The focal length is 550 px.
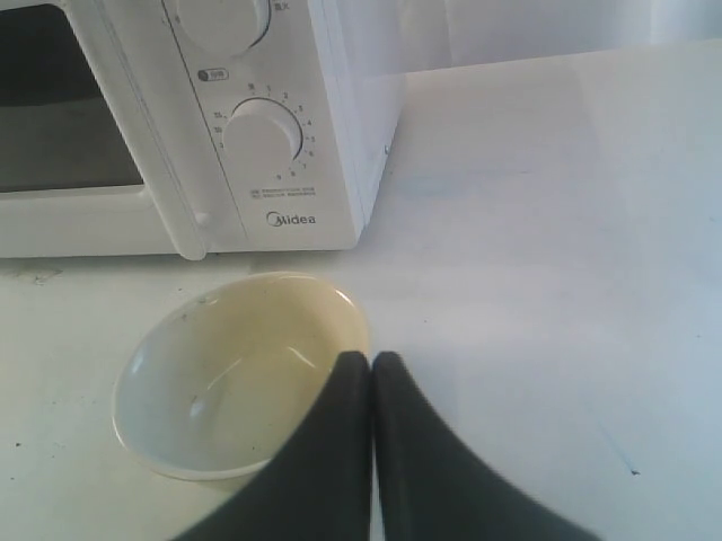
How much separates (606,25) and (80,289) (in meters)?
0.703

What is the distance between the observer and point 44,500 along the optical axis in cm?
28.9

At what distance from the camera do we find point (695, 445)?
0.853 feet

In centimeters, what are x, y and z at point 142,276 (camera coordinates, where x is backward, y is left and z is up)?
(-44.0, 17.1, -2.3)

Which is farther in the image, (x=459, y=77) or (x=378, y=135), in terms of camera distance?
(x=459, y=77)

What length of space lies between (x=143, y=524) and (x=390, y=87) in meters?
0.423

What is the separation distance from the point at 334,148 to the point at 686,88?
0.417 metres

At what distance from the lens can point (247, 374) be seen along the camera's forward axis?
335 millimetres

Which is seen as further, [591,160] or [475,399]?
[591,160]

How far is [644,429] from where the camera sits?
10.64 inches

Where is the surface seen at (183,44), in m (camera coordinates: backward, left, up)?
(-0.321, 0.101, 0.117)

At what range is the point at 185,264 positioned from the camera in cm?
44.6

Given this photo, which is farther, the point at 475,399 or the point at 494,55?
the point at 494,55

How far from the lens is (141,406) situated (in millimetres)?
281

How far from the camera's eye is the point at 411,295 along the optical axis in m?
0.374

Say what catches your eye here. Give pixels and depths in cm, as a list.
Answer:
- microwave [271,135]: 34.2 cm
- bowl [231,372]: 33.8 cm

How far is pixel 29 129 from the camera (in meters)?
0.405

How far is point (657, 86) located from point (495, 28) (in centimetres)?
26.2
